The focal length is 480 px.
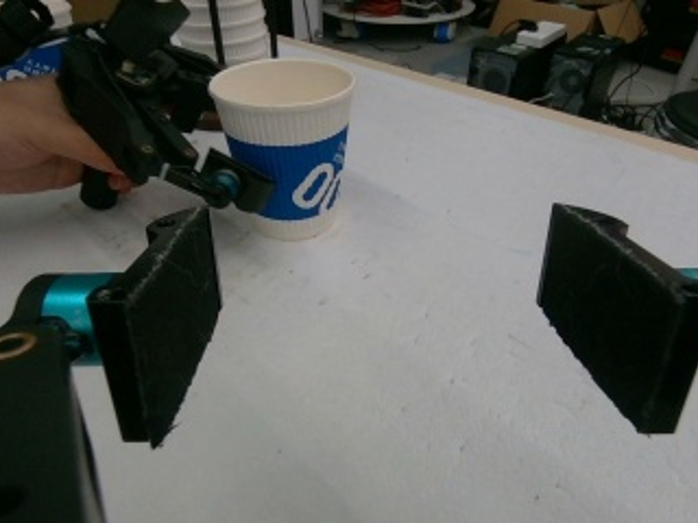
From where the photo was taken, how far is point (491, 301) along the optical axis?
0.851 ft

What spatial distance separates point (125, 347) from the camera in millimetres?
75

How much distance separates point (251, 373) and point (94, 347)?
15.0cm

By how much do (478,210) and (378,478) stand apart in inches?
7.88

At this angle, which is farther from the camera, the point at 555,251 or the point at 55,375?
the point at 555,251

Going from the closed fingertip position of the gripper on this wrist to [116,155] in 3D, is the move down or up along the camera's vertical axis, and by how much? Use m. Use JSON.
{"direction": "up", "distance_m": 0.060}

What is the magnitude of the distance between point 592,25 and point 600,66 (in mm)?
756

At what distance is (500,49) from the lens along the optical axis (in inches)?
59.28

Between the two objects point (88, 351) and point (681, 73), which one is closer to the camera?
point (88, 351)

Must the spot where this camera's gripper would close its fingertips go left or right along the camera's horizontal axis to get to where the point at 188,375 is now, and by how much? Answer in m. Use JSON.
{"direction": "left", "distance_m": 0.039}

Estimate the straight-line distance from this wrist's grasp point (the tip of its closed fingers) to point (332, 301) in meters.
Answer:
0.148

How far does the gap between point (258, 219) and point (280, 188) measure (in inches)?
1.36

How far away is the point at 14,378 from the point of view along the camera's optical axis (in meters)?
0.060

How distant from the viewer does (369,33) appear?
3.071m

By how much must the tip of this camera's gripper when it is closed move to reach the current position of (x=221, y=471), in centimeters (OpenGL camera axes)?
(-5.8, -7.7, -7.5)

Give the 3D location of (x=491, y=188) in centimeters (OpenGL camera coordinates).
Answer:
(10.4, 5.3, -34.7)

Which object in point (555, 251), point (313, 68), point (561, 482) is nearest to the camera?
point (555, 251)

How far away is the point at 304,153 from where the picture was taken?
0.255 meters

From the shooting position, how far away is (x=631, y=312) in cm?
8.2

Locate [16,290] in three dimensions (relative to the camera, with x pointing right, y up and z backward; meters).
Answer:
(-0.189, -0.017, -0.265)

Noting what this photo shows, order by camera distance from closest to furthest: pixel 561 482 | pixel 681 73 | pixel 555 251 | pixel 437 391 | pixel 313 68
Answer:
1. pixel 555 251
2. pixel 561 482
3. pixel 437 391
4. pixel 313 68
5. pixel 681 73

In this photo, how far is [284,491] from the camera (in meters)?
0.181

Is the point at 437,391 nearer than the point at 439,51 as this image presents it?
Yes

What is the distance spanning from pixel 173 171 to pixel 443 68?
2.616 metres

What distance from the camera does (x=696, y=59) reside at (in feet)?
4.733

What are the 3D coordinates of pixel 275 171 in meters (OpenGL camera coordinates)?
(-0.040, 0.050, -0.260)

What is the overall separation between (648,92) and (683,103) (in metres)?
1.414
